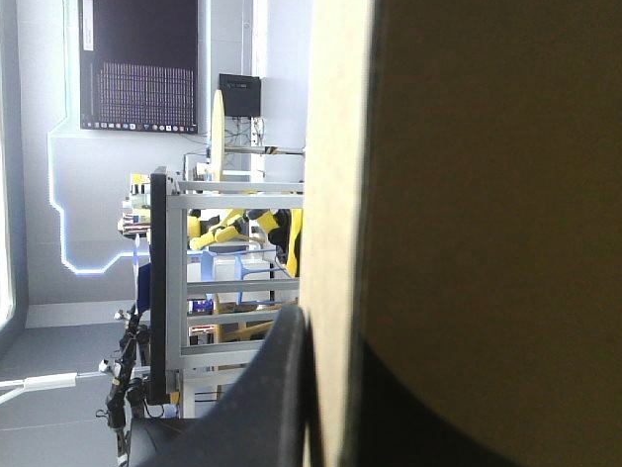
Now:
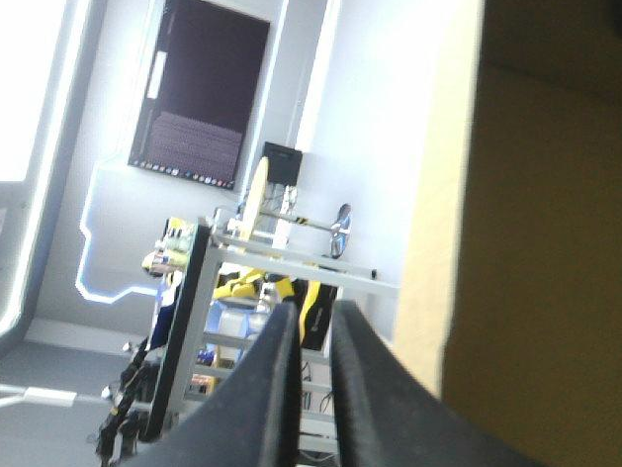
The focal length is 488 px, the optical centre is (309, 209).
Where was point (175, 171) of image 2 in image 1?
[133, 125]
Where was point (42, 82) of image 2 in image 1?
out of view
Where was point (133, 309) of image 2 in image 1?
[128, 274]
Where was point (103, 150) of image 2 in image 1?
[51, 118]
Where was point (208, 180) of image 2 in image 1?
[169, 128]
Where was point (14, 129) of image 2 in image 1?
out of view
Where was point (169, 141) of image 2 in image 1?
[118, 95]
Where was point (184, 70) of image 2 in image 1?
[114, 13]
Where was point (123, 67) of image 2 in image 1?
[47, 23]
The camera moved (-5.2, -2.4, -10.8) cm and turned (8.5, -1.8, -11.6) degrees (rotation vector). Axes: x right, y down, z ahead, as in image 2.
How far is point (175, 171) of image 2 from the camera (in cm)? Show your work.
Same point in image 1: (133, 125)
Lens distortion: small
With the camera's turn undone = (133, 125) rotated by (-8.5, 1.8, 11.6) degrees = (166, 167)
Shift in x = 166 - 175 = -9 px, too small to triangulate
Depth by eye: about 476.5 cm
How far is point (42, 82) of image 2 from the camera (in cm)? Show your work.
Same point in image 1: out of view, so can't triangulate
Depth by eye: about 420.5 cm
